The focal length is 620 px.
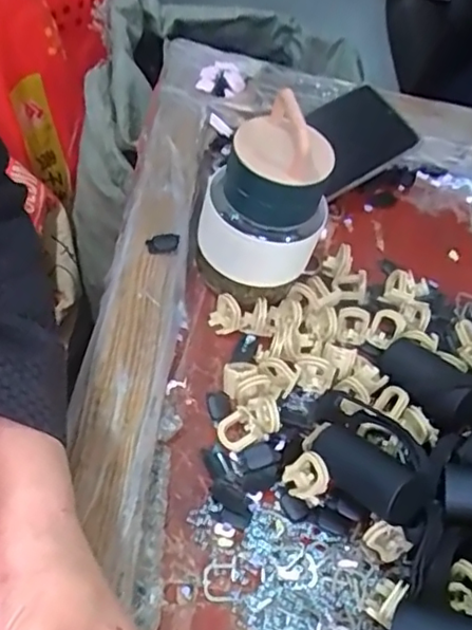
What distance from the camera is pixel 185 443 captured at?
1.175 ft

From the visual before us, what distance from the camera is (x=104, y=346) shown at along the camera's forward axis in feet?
1.217

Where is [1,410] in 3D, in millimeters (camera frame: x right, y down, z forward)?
(-94, 38, 242)

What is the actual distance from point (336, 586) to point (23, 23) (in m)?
0.843

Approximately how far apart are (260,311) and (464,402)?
0.457 feet

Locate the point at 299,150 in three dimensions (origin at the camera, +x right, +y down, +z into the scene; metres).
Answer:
(0.035, -0.092, 0.354)

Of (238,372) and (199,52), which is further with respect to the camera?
(199,52)

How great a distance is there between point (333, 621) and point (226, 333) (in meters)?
0.187

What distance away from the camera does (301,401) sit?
38.9cm

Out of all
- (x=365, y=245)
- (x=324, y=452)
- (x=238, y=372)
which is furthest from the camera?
(x=365, y=245)

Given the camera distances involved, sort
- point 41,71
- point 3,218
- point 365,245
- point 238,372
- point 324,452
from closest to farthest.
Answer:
point 3,218 < point 324,452 < point 238,372 < point 365,245 < point 41,71

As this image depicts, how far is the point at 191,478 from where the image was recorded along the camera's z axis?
348mm

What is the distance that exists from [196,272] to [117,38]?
494 millimetres

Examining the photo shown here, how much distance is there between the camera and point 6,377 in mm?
244

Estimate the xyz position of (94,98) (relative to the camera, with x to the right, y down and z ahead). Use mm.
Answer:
(-188, -285, 831)

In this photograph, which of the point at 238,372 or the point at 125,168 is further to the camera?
the point at 125,168

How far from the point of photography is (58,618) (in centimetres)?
20.5

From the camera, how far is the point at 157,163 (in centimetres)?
48.6

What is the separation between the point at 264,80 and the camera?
0.566 metres

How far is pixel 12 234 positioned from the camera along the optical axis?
0.970 ft

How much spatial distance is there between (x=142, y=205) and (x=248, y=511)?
0.229 meters

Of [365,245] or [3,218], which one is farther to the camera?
[365,245]

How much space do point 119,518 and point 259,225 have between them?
0.187m
